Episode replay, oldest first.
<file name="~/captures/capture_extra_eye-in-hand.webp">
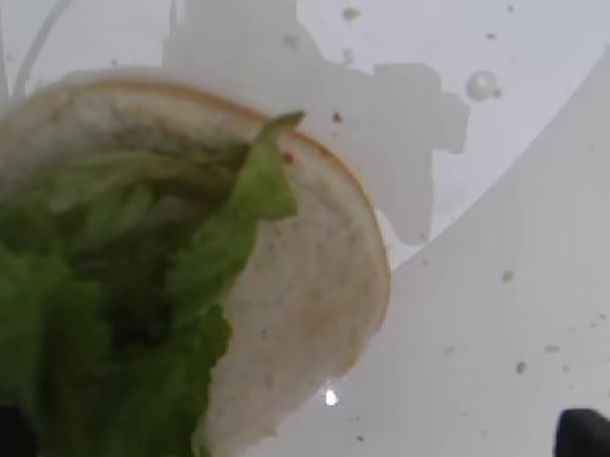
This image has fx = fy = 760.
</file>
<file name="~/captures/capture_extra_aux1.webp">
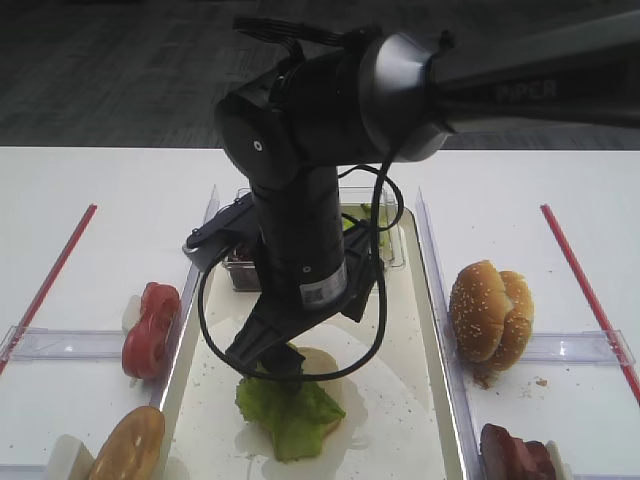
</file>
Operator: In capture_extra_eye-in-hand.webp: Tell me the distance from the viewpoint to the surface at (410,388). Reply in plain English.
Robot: Close to 0.182 m.
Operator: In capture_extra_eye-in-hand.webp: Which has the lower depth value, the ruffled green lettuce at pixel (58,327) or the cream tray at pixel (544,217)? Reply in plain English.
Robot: It looks like the ruffled green lettuce is nearer.
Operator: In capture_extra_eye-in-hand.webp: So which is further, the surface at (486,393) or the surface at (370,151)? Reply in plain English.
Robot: The surface at (486,393), it's more distant.
